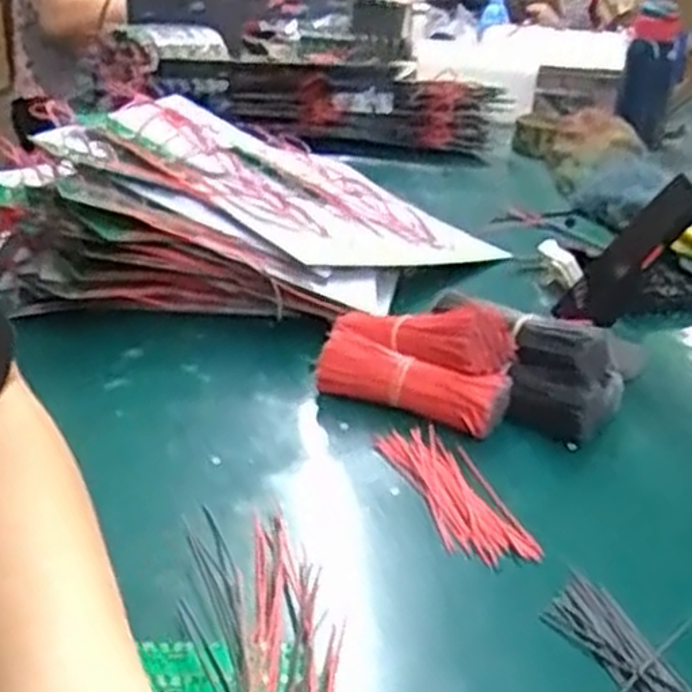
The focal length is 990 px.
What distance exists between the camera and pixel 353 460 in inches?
22.66

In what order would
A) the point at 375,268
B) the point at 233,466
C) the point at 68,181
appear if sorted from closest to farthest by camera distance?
1. the point at 233,466
2. the point at 68,181
3. the point at 375,268

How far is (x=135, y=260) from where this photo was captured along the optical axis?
0.70m

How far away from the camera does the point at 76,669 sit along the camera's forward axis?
10.80 inches

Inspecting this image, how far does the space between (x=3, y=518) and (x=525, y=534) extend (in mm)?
269

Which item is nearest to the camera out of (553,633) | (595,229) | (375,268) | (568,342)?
(553,633)

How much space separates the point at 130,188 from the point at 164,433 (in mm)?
225

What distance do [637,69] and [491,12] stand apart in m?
1.19

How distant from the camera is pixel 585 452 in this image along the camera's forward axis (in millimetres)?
602

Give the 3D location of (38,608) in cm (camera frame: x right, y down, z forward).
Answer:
(-9.4, 8.0, 29.8)

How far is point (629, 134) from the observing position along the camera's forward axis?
1.28 meters

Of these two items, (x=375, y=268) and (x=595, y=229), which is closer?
(x=375, y=268)

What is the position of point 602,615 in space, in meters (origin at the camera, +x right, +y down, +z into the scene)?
(0.118, 0.124, 0.444)

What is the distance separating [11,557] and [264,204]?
0.51 m

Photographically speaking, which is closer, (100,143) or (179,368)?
(179,368)

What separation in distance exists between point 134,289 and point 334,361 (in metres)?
0.18

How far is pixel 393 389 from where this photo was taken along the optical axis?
0.62 m

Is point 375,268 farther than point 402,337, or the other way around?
point 375,268

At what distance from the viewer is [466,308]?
2.052ft

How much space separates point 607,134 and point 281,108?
0.42 meters

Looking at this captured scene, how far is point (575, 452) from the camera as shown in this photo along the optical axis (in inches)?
23.69

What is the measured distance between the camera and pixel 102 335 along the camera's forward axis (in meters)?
0.69

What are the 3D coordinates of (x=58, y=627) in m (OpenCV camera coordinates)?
(-0.085, 0.084, 0.289)
